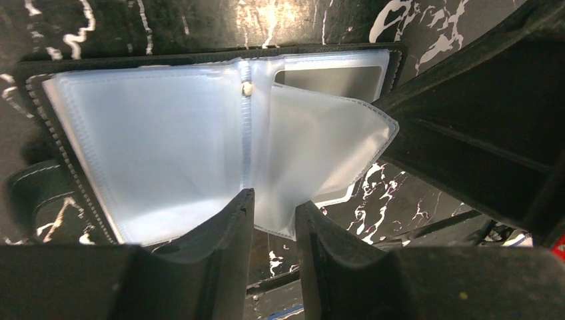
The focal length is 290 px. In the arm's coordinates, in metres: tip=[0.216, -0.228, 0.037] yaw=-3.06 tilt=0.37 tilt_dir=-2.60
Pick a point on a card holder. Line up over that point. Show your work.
Card holder: at (171, 139)
Spot straight below the gripper: (270, 192)
Gap right in the image: about -0.041 m
Gap up in the image: about 0.037 m
Image right, in the arm's axes = (cos(yaw), sin(yaw)) = (cos(-3.06), sin(-3.06)) = (-0.997, -0.082)
Image up, in the arm's axes = (-sin(yaw), cos(yaw)) = (0.082, -0.997)
Move = gap right * image right + gap up * image up = -0.041 * (-0.997, -0.082) + 0.037 * (0.082, -0.997) = (0.044, -0.034) m
Goal = tip + move = (0.216, -0.228) + (0.044, -0.034) = (0.260, -0.262) m
Distance to move = sqrt(0.044^2 + (-0.034)^2) = 0.056 m
Lined up before moving (within 0.02 m)? 0.056 >= 0.02, so no
